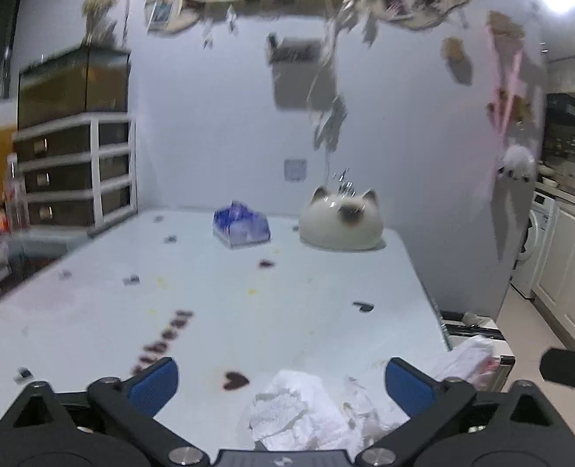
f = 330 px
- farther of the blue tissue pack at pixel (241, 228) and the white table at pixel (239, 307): The blue tissue pack.
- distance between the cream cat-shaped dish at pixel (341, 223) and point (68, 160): 26.3 inches.
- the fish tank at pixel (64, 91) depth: 24.9 inches.
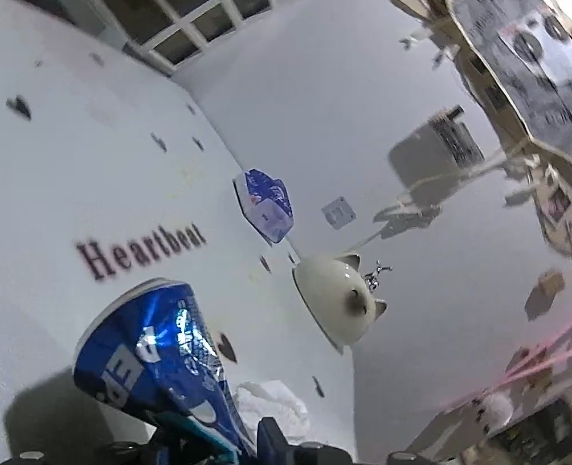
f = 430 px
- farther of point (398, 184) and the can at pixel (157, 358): Point (398, 184).
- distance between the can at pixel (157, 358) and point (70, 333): 3.7 inches.
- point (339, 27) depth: 34.7 inches.
